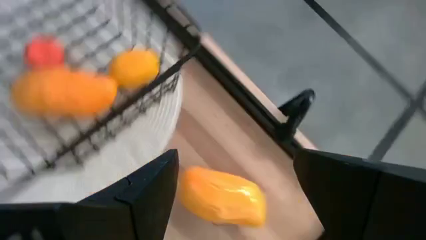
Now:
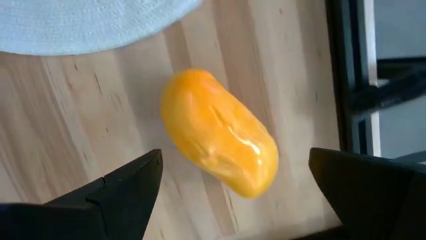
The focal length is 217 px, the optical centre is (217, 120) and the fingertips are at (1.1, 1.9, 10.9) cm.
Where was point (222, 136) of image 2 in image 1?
[222, 195]
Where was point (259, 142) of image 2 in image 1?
[244, 187]
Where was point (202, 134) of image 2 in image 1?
[210, 200]
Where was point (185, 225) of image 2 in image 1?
out of view
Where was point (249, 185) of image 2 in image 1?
[255, 216]
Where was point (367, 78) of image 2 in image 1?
[277, 121]
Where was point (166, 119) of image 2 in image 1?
[186, 203]
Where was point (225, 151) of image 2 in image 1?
[229, 202]
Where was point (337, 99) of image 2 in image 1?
[273, 139]
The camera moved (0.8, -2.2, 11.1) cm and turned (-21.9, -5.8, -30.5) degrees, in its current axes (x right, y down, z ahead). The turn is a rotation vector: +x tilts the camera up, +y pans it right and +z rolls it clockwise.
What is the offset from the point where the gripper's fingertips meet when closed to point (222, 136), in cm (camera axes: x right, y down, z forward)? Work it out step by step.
In image 1: (222, 195)
Lens distortion: small
With the camera's turn undone = (222, 195) rotated by (21.9, 5.8, 30.5) degrees = (227, 111)
Parallax in y = 111 - 136 = -25 px
Pixels from centre = 111 - 120 = -9 px
Depth = (focal length × move down - pixels from centre × move ahead) / parallax = (217 × (-2.2) - (-9) × 11.1) / (-25) = (-477.4 - (-99.9)) / (-25) = -377.5 / (-25) = 15.1 cm
Right of the camera = (x - centre x) × depth / focal length = (222 - 217) × 15.1 / 217 = 0.3 cm
Down from the camera = (y - centre y) × depth / focal length = (136 - 120) × 15.1 / 217 = 1.1 cm
From the fingertips = (right, down, depth) - fingertips = (0.3, 1.1, 15.1) - (1.1, 1.9, 10.9) = (-0.8, -0.8, 4.2) cm
Between the fingers? no
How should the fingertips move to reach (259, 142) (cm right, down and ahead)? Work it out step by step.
In image 1: (244, 187)
Lens distortion: small
With the camera's turn undone = (244, 187) rotated by (21.9, 5.8, 30.5) degrees = (249, 116)
Parallax in y = 116 - 142 = -26 px
Pixels from centre = 116 - 120 = -4 px
Depth = (focal length × move down - pixels from centre × move ahead) / parallax = (217 × (-2.2) - (-4) × 11.1) / (-26) = (-477.4 - (-44.4)) / (-26) = -433 / (-26) = 16.7 cm
Right of the camera = (x - centre x) × depth / focal length = (259 - 217) × 16.7 / 217 = 3.2 cm
Down from the camera = (y - centre y) × depth / focal length = (142 - 120) × 16.7 / 217 = 1.7 cm
From the fingertips = (right, down, depth) - fingertips = (3.2, 1.7, 16.7) - (1.1, 1.9, 10.9) = (2.1, -0.2, 5.8) cm
Between the fingers? no
